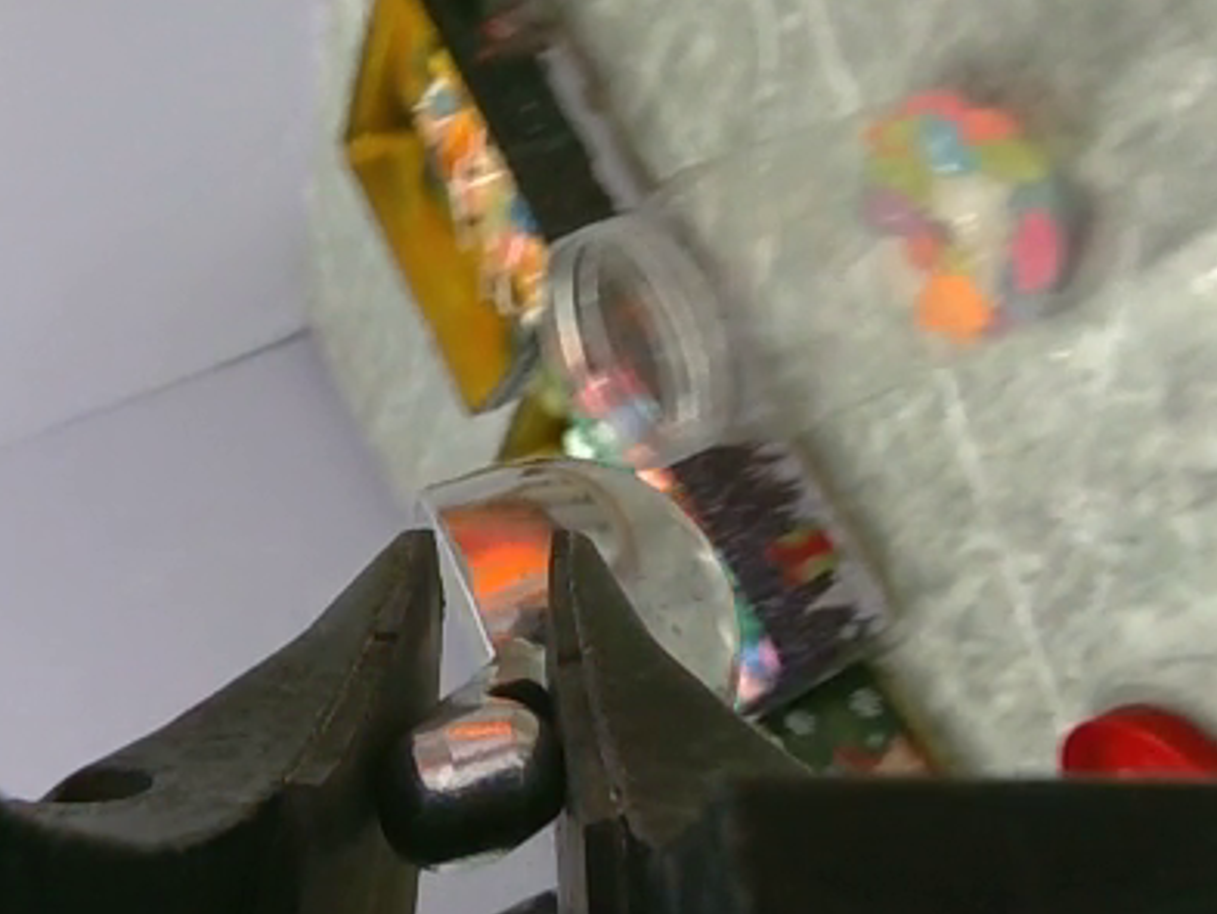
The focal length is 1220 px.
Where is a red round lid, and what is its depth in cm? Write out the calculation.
Pixel: (1134, 742)
Edge pixels: (1066, 740), (1215, 740)
Size in the image = 1215 - 1066 = 149 px
Physical size ≈ 4.4 cm
Depth = focal length · physical size / size in the image = 1220 · 4.4 / 149 = 36.0 cm
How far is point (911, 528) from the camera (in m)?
0.426
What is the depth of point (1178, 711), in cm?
34.7
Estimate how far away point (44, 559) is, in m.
1.000
